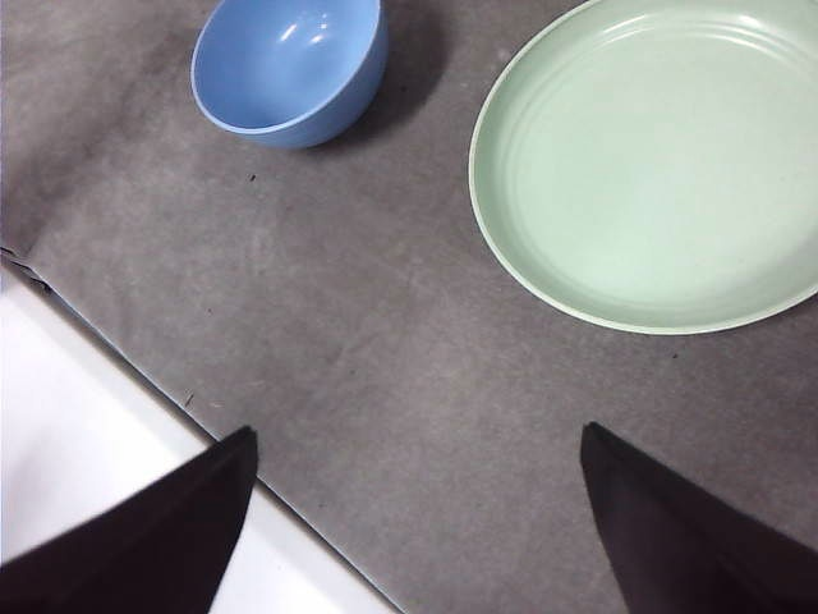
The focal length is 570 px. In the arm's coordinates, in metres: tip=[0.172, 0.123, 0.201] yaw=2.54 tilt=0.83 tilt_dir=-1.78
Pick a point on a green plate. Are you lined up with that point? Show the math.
Green plate: pixel (653, 159)
Going straight down, the gripper lands at: (560, 498)
Error right in the image ≈ 0.065 m
Error up in the image ≈ 0.171 m
Image right, in the arm's axes = (cos(yaw), sin(yaw)) = (cos(2.54), sin(2.54)) = (-0.824, 0.566)
Image up, in the arm's axes = (-sin(yaw), cos(yaw)) = (-0.566, -0.824)
Move = error right × image right + error up × image up = 0.065 × (-0.824, 0.566) + 0.171 × (-0.566, -0.824) = (-0.150, -0.104) m
Target = tip + move = (0.172, 0.123) + (-0.150, -0.104) = (0.022, 0.019) m
Distance to move = √((-0.150)² + (-0.104)²) = 0.183 m
Lined up (within 0.02 m)? 0.183 ≥ 0.02, so no
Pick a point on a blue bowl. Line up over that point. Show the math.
Blue bowl: pixel (288, 65)
Going straight down, the gripper lands at: (560, 498)
Error right in the image ≈ -0.165 m
Error up in the image ≈ 0.297 m
Image right, in the arm's axes = (cos(yaw), sin(yaw)) = (cos(2.54), sin(2.54)) = (-0.824, 0.566)
Image up, in the arm's axes = (-sin(yaw), cos(yaw)) = (-0.566, -0.824)
Move = error right × image right + error up × image up = -0.165 × (-0.824, 0.566) + 0.297 × (-0.566, -0.824) = (-0.032, -0.338) m
Target = tip + move = (0.172, 0.123) + (-0.032, -0.338) = (0.140, -0.215) m
Distance to move = √((-0.032)² + (-0.338)²) = 0.340 m
Lined up to begin with (within 0.02 m)? 0.340 ≥ 0.02, so no
